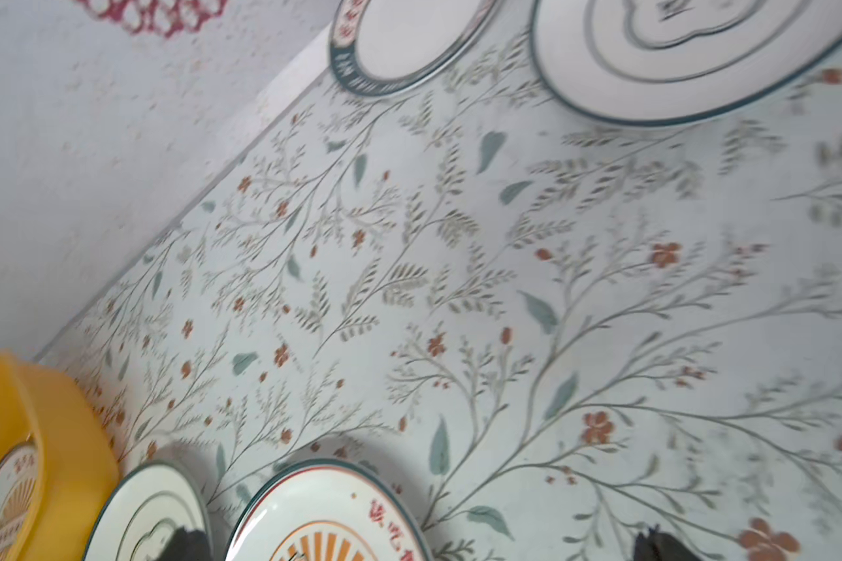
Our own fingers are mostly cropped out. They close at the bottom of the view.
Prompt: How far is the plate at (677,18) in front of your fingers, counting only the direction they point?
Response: Roughly 234 millimeters ahead of the tips.

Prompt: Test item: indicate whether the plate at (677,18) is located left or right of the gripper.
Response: Going by the photo, right.

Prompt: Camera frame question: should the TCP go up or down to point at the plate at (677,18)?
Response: Nudge it up.

